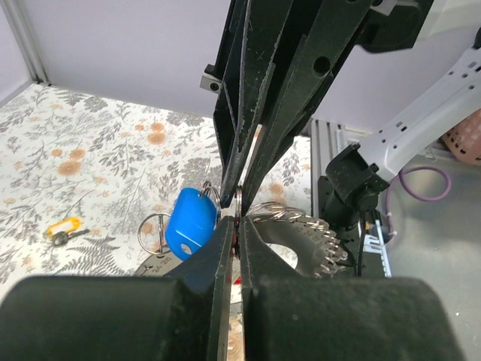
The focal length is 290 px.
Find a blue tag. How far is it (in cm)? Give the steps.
Position in the image: (191, 226)
Opposite edges: (179, 258), (202, 196)
Apparent size = sqrt((202 - 179)^2 + (258 - 196)^2) = 66 px
Actual size ≈ 3.0 cm
Distance = focal length * actual size / apparent size = 290 * 3.0 / 66 = 13.2 cm
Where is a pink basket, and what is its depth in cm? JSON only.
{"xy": [461, 139], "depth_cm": 70.2}
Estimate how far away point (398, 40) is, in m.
0.15
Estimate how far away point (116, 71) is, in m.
0.74
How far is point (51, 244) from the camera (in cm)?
44.7
